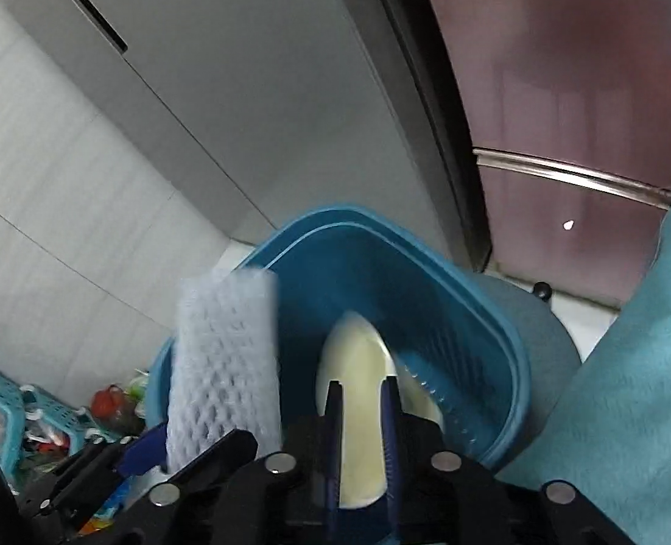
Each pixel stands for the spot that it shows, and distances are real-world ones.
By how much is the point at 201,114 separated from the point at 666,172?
788mm

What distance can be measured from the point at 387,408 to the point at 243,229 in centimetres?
114.3

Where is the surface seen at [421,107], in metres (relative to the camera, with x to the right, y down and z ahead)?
(0.123, -0.248, 0.507)

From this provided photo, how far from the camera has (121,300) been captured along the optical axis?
115.0cm

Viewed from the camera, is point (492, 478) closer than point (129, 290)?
Yes

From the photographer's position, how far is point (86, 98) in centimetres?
83.7

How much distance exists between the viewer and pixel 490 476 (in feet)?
0.216

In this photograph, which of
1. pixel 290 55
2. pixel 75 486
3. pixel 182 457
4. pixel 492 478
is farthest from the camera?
pixel 290 55

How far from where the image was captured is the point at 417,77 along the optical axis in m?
0.468

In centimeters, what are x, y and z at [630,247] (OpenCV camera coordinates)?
(46.7, -5.0, 45.7)

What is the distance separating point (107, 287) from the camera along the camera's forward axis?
1093mm

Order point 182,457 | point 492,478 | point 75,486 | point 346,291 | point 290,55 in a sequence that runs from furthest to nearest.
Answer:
point 290,55 → point 346,291 → point 182,457 → point 75,486 → point 492,478

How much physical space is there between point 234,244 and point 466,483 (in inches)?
55.34

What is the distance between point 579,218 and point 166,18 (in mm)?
721

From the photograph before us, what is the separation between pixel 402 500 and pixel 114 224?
4.119 ft

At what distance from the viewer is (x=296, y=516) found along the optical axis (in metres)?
0.063

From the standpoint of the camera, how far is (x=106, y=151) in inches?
38.01

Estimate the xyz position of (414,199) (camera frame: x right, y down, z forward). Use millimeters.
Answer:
(131, -123, 606)

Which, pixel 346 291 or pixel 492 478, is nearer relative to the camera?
pixel 492 478

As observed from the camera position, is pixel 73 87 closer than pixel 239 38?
No

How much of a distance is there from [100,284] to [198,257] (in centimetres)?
39.7

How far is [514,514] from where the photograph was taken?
0.194ft

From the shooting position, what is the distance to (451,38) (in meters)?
0.370
